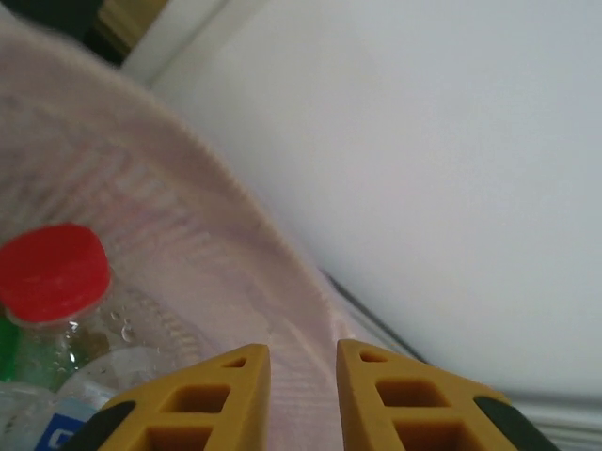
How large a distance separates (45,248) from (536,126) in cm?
39.2

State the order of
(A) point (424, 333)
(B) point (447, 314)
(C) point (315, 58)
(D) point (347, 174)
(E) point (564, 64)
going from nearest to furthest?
(E) point (564, 64) → (C) point (315, 58) → (D) point (347, 174) → (B) point (447, 314) → (A) point (424, 333)

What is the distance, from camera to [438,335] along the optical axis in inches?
28.21

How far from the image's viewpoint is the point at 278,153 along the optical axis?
474 mm

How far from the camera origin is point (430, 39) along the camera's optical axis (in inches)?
12.35

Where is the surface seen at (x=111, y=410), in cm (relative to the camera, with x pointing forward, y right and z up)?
(6.2, -3.2, -3.2)

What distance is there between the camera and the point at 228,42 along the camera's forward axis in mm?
378

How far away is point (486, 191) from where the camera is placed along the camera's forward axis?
41.5cm

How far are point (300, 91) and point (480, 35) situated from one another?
0.578 ft

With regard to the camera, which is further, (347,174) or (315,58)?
(347,174)

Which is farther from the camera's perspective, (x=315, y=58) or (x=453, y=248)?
(x=453, y=248)

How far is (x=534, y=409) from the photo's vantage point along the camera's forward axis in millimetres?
774

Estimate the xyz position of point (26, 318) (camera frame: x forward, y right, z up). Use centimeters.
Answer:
(10.3, -7.6, -2.7)

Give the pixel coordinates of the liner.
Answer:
(188, 216)

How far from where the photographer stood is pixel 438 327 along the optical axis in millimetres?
690

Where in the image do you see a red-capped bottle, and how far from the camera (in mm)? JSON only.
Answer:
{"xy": [52, 272], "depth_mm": 103}

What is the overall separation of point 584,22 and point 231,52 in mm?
307

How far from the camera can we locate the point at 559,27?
0.278 meters

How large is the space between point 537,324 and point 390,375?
25.47 inches
